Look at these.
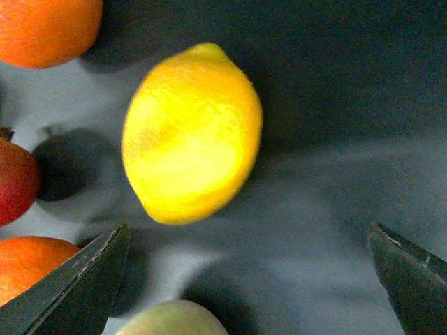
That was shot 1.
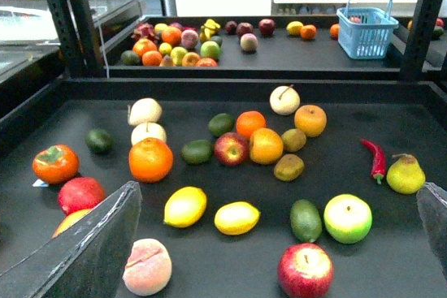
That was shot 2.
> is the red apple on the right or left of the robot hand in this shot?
Right.
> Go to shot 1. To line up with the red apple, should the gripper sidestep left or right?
Left.
